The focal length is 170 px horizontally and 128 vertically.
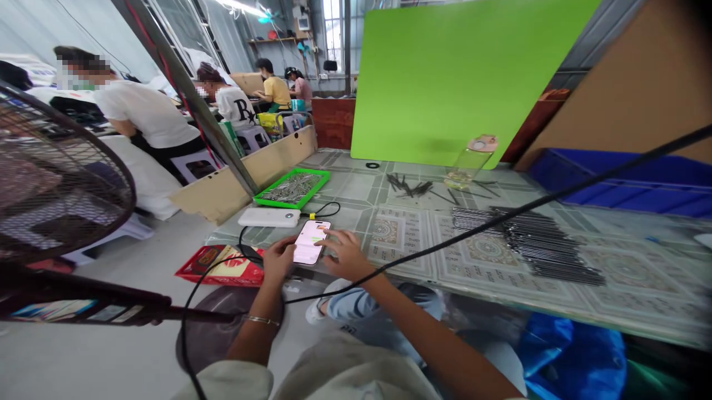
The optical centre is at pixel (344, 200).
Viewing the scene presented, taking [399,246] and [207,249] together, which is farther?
[207,249]

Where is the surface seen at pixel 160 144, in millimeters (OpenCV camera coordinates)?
(-1450, -590, 1372)

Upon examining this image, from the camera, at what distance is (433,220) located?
1.589ft

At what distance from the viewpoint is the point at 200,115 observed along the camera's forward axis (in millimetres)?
348

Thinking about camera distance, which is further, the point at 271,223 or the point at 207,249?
the point at 207,249

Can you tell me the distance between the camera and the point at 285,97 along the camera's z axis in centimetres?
250.1

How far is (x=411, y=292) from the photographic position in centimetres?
55.3

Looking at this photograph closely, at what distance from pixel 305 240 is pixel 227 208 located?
26.8 centimetres

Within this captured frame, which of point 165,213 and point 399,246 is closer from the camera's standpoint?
point 399,246

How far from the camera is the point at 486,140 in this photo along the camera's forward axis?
47.4cm

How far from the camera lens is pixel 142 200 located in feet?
4.930

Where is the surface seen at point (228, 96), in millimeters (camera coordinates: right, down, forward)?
(-1146, -1375, 1725)

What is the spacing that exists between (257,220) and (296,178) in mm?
263

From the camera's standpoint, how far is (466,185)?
0.632 metres

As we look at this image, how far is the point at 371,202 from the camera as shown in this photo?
55.0cm

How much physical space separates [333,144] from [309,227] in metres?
0.652

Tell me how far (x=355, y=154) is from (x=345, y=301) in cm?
79.1

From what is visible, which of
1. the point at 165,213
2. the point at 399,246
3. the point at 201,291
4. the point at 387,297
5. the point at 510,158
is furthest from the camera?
the point at 165,213

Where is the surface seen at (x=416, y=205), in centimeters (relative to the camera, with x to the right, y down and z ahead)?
(22.3, 2.1, 53.9)

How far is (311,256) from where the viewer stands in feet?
1.245

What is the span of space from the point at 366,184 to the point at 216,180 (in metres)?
0.452

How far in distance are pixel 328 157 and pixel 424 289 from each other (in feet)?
2.593

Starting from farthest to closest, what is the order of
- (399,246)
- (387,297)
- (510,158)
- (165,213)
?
(165,213), (510,158), (399,246), (387,297)
